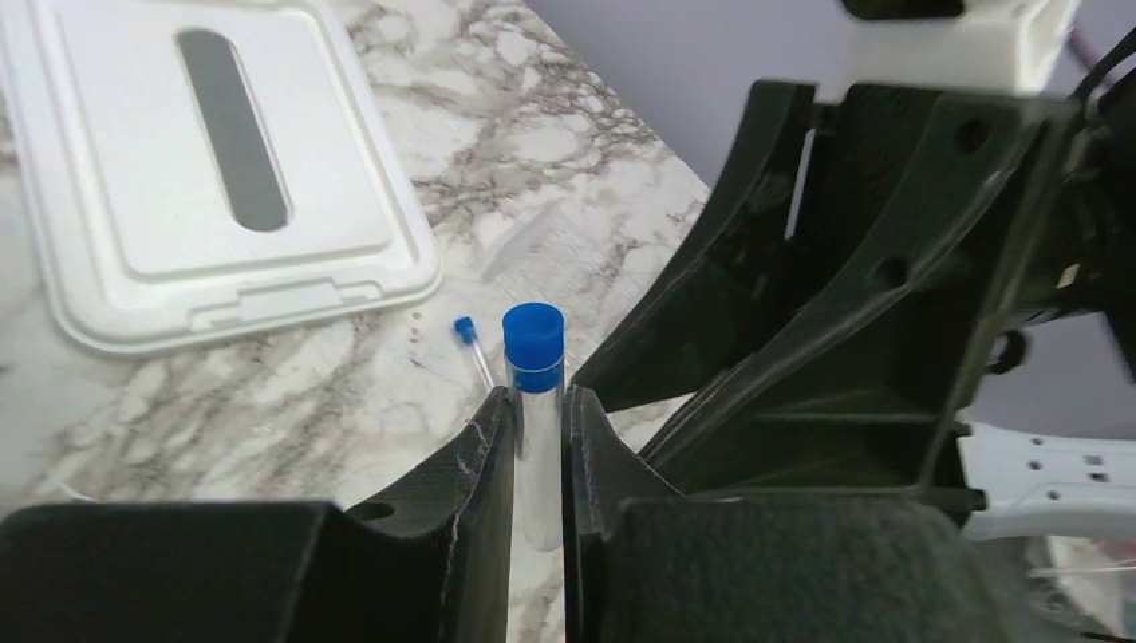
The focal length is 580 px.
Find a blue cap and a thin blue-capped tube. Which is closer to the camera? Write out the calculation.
Blue cap: pixel (533, 342), depth ~ 11.6 cm
Thin blue-capped tube: pixel (469, 346), depth ~ 40.7 cm
Depths: 11.6 < 40.7
Closer: blue cap
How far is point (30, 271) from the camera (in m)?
0.303
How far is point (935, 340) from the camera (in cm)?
14.4
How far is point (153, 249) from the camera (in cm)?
32.2
